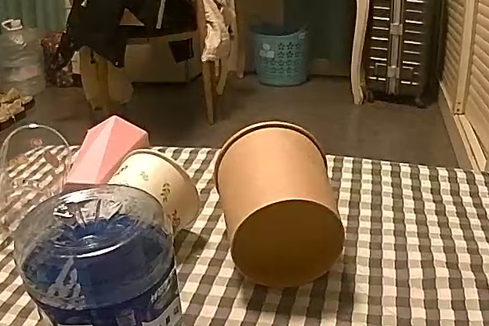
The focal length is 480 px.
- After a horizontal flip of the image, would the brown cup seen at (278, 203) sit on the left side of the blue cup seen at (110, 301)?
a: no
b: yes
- b
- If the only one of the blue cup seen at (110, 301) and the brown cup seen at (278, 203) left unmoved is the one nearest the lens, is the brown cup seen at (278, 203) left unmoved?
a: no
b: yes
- a
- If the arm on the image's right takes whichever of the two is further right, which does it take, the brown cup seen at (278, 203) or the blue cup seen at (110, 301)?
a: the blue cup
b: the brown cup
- b
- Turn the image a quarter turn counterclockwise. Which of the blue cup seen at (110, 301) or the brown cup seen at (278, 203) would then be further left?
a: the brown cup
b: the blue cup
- a
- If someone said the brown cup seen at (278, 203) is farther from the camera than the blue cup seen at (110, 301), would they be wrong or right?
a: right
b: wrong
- a
